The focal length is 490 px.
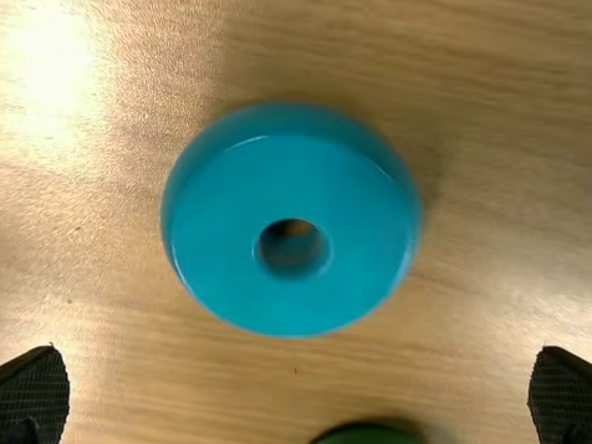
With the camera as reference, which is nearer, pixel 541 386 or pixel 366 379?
pixel 541 386

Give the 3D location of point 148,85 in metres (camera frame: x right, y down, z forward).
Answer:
(-0.035, -0.032, 0.112)

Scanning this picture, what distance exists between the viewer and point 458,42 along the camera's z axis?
4.27 inches

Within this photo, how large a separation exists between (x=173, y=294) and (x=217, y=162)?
0.058m

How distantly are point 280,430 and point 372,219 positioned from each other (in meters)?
0.105

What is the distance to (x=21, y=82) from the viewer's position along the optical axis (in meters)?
0.111

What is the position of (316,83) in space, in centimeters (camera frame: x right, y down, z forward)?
(0.5, -3.3, 11.3)

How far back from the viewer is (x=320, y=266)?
0.380 feet

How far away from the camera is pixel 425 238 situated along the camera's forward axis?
13.6cm

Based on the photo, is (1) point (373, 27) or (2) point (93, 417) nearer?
(1) point (373, 27)

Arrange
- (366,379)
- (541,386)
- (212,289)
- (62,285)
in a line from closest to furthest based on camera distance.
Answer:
1. (541,386)
2. (212,289)
3. (62,285)
4. (366,379)

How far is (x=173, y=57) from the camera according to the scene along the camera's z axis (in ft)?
0.358

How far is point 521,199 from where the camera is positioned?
0.428ft

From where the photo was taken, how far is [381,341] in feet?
0.512

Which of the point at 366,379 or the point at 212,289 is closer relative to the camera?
the point at 212,289

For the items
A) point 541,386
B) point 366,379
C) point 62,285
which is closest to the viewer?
point 541,386

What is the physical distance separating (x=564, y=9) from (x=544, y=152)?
0.115 ft

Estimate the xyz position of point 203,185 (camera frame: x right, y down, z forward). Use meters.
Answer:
(-0.020, -0.008, 0.104)

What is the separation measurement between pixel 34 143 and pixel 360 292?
0.089 meters

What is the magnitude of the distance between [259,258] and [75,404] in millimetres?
102

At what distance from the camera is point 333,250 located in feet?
0.370

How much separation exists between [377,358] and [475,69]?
95mm

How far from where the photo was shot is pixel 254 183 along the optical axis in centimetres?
10.4
